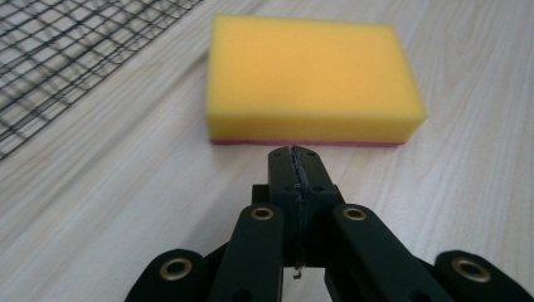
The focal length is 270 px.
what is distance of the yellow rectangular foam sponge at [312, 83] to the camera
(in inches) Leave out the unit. 5.5
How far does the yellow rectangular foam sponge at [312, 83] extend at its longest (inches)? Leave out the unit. 4.3
